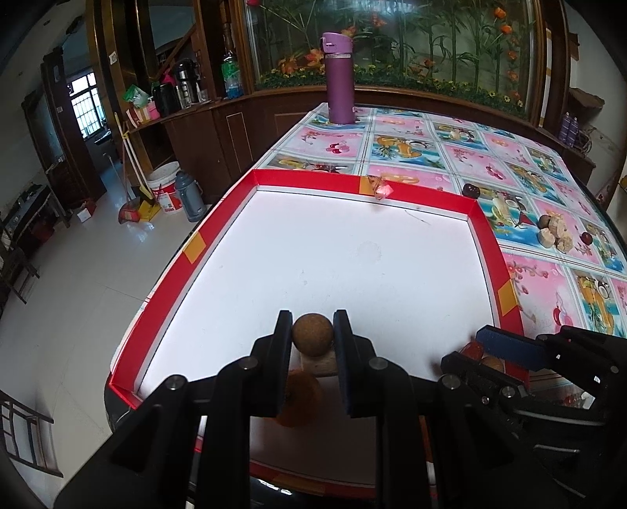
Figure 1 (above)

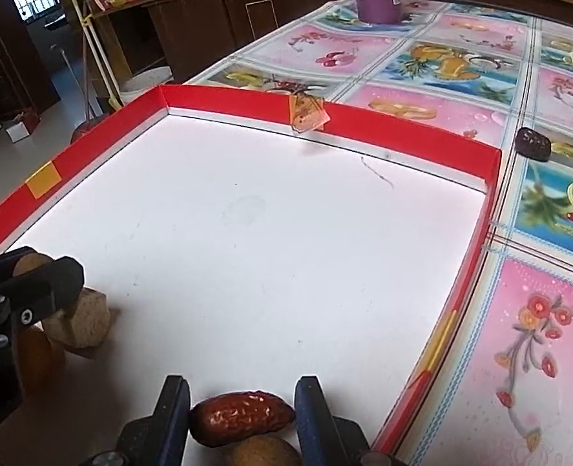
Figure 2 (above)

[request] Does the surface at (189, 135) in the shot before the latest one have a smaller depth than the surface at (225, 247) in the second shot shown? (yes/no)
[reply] No.
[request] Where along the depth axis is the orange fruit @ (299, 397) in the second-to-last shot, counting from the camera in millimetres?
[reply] 105 mm.
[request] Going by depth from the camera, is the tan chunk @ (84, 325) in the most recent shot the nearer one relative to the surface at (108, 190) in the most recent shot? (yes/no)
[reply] Yes.
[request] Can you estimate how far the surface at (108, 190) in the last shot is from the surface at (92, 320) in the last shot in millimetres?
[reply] 126 mm.
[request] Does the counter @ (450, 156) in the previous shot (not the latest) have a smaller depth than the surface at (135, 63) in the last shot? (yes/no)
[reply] Yes.
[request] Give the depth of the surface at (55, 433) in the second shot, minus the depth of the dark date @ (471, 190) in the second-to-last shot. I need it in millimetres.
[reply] -125 mm.
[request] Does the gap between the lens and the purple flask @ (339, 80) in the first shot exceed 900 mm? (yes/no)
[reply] No.
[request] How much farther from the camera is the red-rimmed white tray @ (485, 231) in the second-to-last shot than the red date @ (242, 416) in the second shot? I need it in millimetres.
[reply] 80 mm.
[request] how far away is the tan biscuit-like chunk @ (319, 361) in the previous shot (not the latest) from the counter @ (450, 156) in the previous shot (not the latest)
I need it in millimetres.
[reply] 415 mm.
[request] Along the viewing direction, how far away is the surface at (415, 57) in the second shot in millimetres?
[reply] 364 mm.
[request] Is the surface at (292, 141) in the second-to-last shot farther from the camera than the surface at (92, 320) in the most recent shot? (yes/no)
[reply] Yes.
